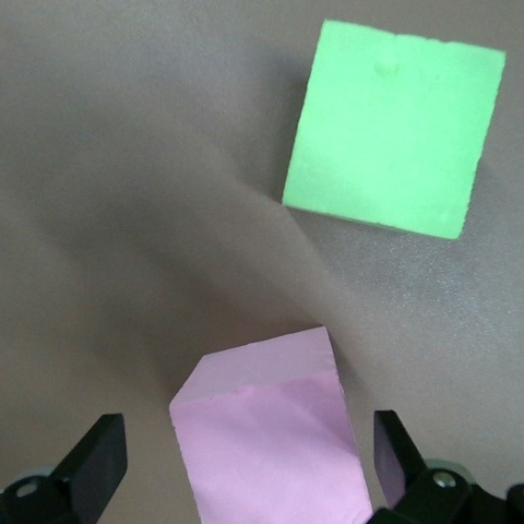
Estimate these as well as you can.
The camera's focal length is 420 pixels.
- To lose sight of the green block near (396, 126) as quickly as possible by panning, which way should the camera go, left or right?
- Left
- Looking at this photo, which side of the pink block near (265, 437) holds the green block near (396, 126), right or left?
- Right
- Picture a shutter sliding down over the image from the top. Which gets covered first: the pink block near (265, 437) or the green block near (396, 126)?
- The green block
